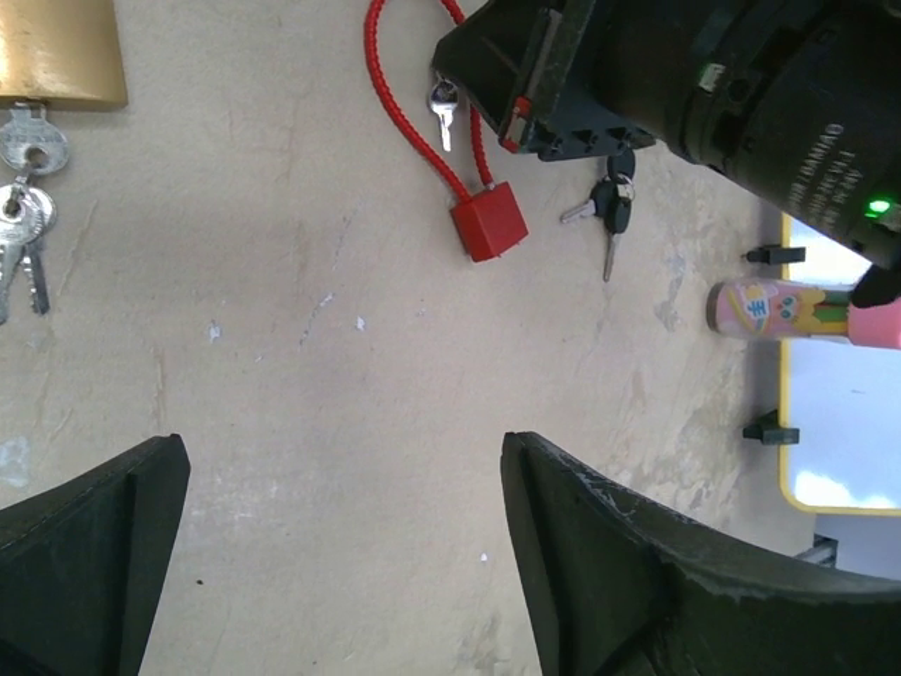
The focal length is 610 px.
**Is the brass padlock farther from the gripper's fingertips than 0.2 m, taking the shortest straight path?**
No.

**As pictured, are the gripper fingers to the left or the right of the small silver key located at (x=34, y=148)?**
Right.

